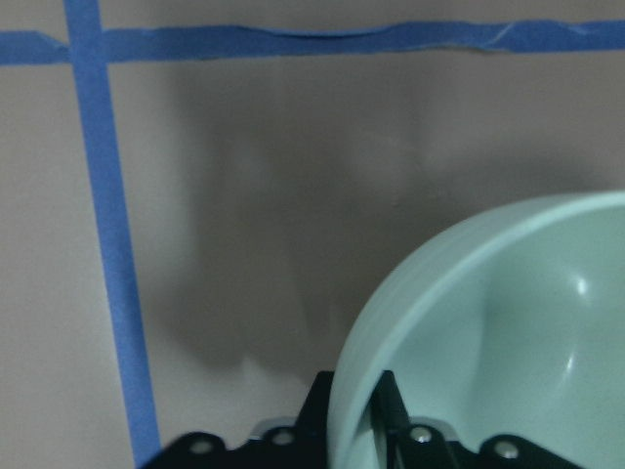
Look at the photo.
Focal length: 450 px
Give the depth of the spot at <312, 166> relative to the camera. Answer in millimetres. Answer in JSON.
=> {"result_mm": 154}
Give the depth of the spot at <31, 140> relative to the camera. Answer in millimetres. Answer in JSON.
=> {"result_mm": 142}
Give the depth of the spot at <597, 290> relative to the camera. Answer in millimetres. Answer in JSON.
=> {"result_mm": 156}
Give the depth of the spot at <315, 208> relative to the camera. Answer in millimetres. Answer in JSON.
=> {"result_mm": 157}
